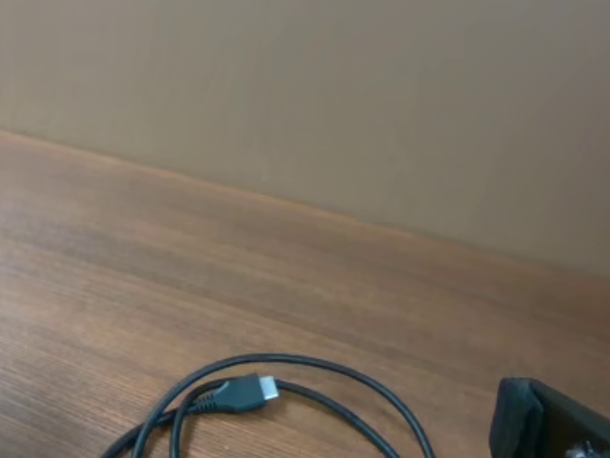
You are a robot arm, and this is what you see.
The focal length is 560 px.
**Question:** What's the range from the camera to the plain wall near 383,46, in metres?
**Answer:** 0.57

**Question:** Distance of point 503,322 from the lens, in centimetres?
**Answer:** 50

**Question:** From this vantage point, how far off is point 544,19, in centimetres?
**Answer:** 53

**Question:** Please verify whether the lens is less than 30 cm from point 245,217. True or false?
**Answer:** False

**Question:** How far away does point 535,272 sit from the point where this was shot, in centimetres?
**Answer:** 60

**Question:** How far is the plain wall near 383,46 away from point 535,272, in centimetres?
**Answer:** 28

